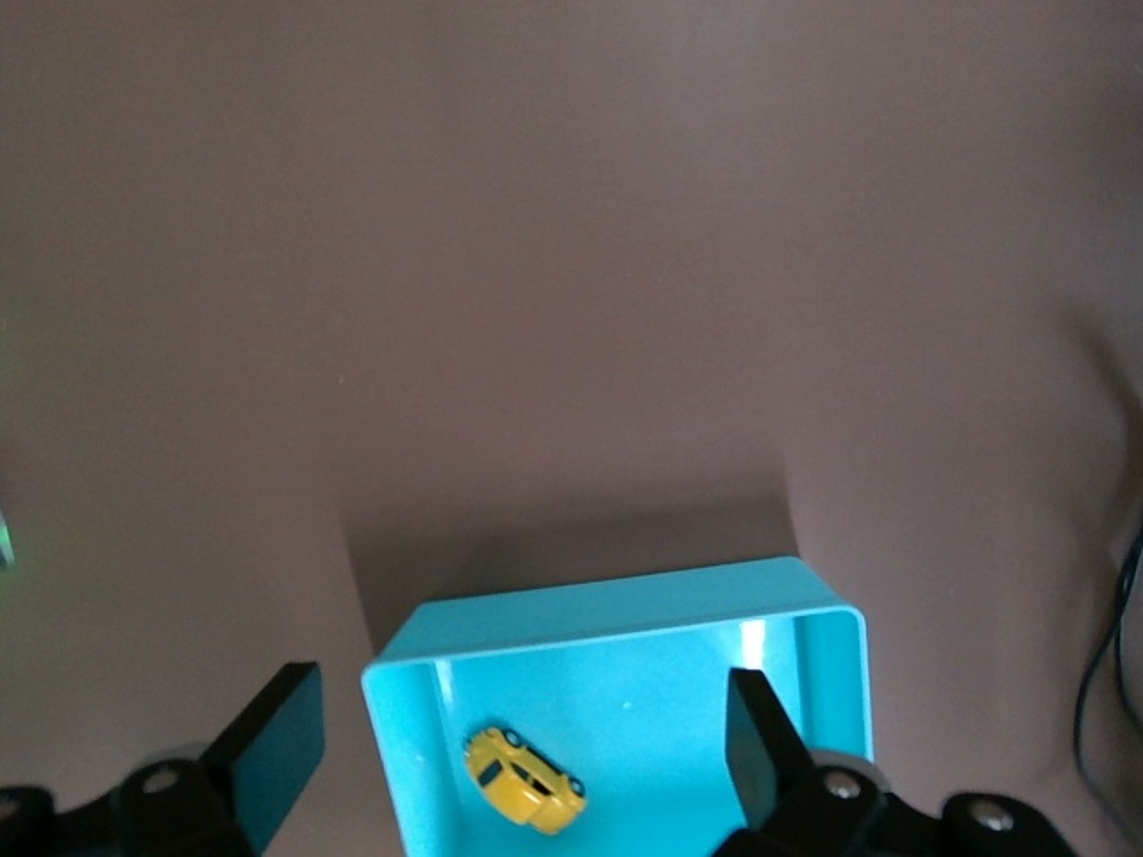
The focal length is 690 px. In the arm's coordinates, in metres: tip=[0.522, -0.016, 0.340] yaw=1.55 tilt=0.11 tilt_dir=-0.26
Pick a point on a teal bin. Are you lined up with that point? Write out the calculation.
Teal bin: at (604, 670)
Going straight down, the gripper lands at: (568, 406)
Offset right in the picture: about 0.025 m
Offset up in the picture: about -0.215 m
Picture right, in the arm's axes = (cos(yaw), sin(yaw)) = (cos(1.55), sin(1.55)) = (0.021, 1.000)
Picture up, in the arm's axes = (-sin(yaw), cos(yaw)) = (-1.000, 0.021)
Move = offset right * picture right + offset up * picture up = 0.025 * (0.021, 1.000) + (-0.215) * (-1.000, 0.021) = (0.216, 0.020) m
New position = tip + move = (0.522, -0.016) + (0.216, 0.020) = (0.738, 0.004) m
Distance to move = sqrt(0.216^2 + 0.020^2) = 0.217 m
Lined up (within 0.02 m)? 0.217 >= 0.02, so no
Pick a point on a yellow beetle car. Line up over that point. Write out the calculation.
Yellow beetle car: at (522, 784)
Going straight down, the gripper lands at: (568, 406)
Offset right in the picture: about -0.040 m
Offset up in the picture: about -0.293 m
Picture right, in the arm's axes = (cos(yaw), sin(yaw)) = (cos(1.55), sin(1.55)) = (0.021, 1.000)
Picture up, in the arm's axes = (-sin(yaw), cos(yaw)) = (-1.000, 0.021)
Move = offset right * picture right + offset up * picture up = -0.040 * (0.021, 1.000) + (-0.293) * (-1.000, 0.021) = (0.292, -0.046) m
New position = tip + move = (0.522, -0.016) + (0.292, -0.046) = (0.814, -0.062) m
Distance to move = sqrt(0.292^2 + (-0.046)^2) = 0.296 m
Lined up before moving (within 0.02 m)? 0.296 >= 0.02, so no
